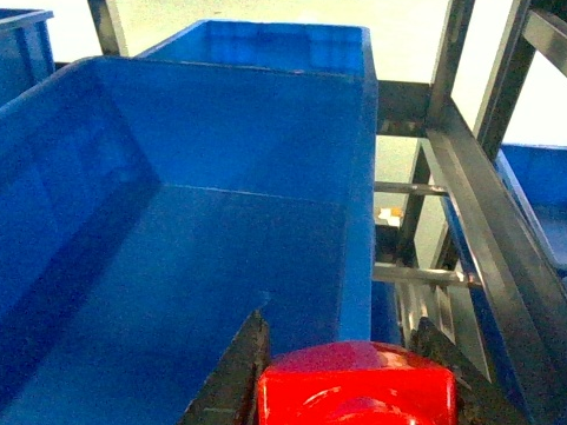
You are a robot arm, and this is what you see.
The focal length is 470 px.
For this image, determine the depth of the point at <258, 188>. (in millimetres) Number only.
592
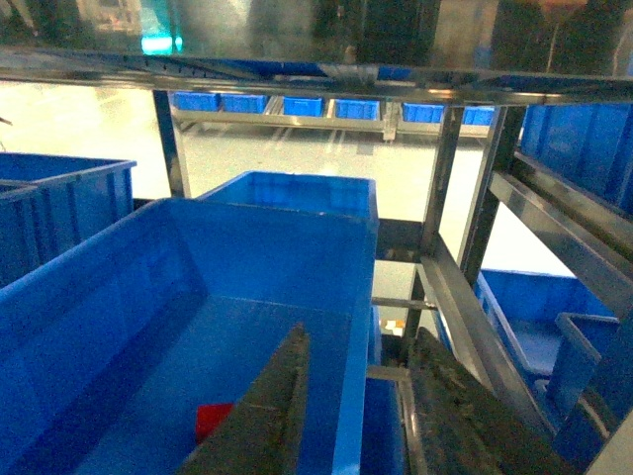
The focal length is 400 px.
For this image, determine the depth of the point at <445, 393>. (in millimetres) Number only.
78
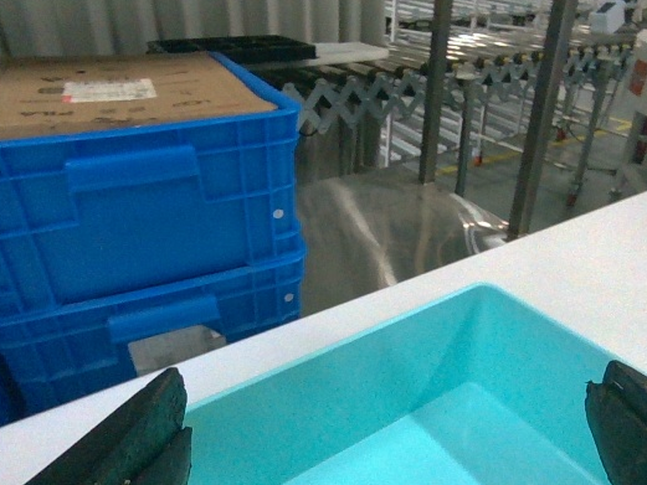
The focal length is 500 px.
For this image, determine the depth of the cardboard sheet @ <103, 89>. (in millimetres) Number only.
611
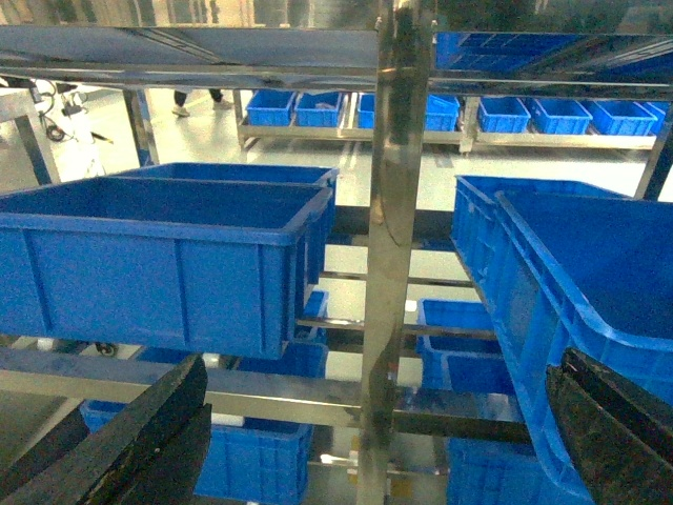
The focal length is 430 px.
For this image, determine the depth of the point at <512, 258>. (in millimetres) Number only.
556
